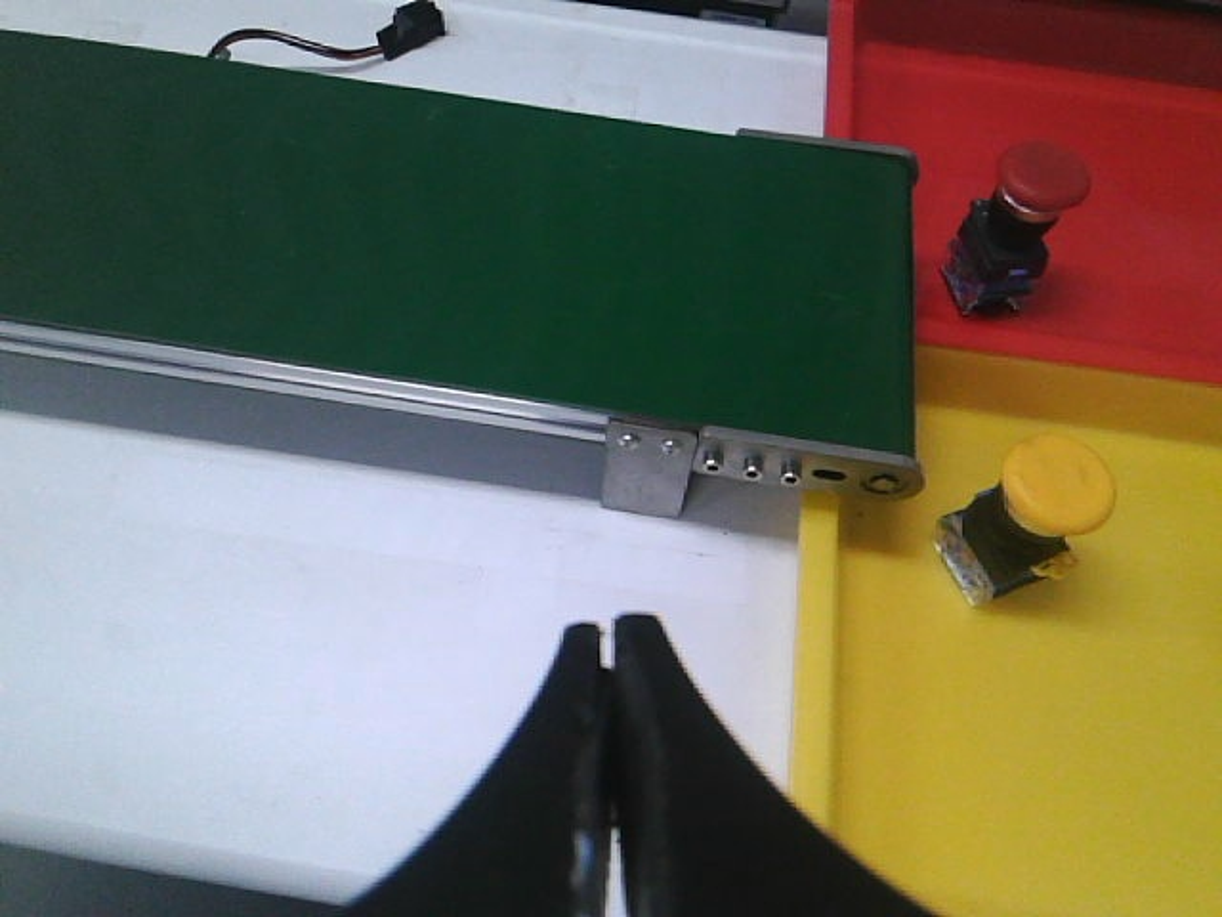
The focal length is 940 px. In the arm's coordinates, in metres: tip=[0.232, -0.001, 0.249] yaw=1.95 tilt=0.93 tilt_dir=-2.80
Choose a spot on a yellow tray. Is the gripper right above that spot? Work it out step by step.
Yellow tray: at (1012, 753)
Spot straight below the gripper: (595, 915)
Gap right in the image ~ 0.154 m
Gap up in the image ~ 0.052 m
Image right, in the arm's axes = (cos(yaw), sin(yaw)) = (cos(1.95), sin(1.95)) = (-0.370, 0.929)
Image up, in the arm's axes = (-sin(yaw), cos(yaw)) = (-0.929, -0.370)
Move = gap right * image right + gap up * image up = 0.154 * (-0.370, 0.929) + 0.052 * (-0.929, -0.370) = (-0.105, 0.124) m
Goal = tip + move = (0.232, -0.001) + (-0.105, 0.124) = (0.127, 0.123) m
Length of the move = sqrt((-0.105)**2 + 0.124**2) = 0.162 m
Lined up (within 0.02 m)? 0.162 >= 0.02, so no
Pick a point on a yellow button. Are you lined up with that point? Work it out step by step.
Yellow button: at (1058, 486)
Spot straight below the gripper: (595, 915)
Gap right in the image ~ 0.157 m
Gap up in the image ~ 0.122 m
Image right, in the arm's axes = (cos(yaw), sin(yaw)) = (cos(1.95), sin(1.95)) = (-0.370, 0.929)
Image up, in the arm's axes = (-sin(yaw), cos(yaw)) = (-0.929, -0.370)
Move = gap right * image right + gap up * image up = 0.157 * (-0.370, 0.929) + 0.122 * (-0.929, -0.370) = (-0.171, 0.101) m
Goal = tip + move = (0.232, -0.001) + (-0.171, 0.101) = (0.061, 0.100) m
Length of the move = sqrt((-0.171)**2 + 0.101**2) = 0.199 m
Lined up (within 0.02 m)? 0.199 >= 0.02, so no
